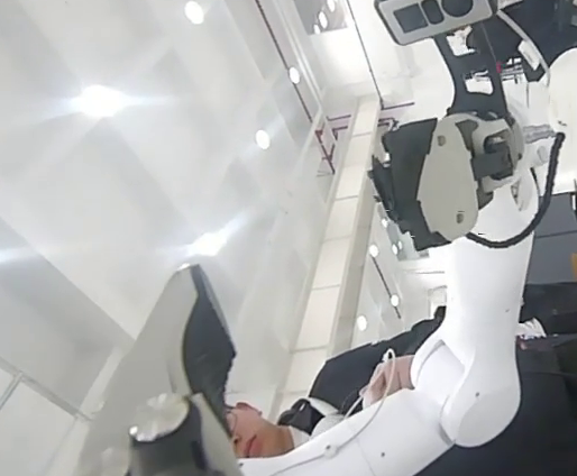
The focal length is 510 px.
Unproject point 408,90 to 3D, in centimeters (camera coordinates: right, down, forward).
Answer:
(158.4, -195.2, 643.8)

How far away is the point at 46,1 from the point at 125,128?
1026 millimetres

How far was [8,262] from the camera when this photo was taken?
4.220 meters

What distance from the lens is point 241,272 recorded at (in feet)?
17.955

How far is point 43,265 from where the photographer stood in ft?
14.259

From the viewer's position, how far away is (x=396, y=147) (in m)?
0.226

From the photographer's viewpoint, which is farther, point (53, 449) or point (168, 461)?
point (53, 449)

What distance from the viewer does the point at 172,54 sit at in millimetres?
5281

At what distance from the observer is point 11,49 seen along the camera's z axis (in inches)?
173.01

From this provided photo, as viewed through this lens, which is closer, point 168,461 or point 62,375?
point 168,461

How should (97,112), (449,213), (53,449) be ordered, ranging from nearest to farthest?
(449,213), (53,449), (97,112)

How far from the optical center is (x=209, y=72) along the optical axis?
5.525 m

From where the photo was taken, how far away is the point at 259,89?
19.422 feet

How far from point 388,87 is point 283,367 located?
3.731 m

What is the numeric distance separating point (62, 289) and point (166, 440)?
4.591m

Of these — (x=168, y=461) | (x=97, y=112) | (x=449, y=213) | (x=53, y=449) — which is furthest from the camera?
(x=97, y=112)

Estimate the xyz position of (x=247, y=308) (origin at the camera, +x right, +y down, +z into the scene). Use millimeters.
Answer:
(-329, 704, 5423)

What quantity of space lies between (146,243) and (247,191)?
123.6 centimetres

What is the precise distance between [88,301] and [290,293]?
80.15 inches

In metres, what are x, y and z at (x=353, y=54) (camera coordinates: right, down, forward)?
(0.870, -2.383, 6.517)

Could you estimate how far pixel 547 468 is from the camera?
0.642 m

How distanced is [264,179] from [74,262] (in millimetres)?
2074

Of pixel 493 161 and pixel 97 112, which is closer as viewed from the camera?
pixel 493 161
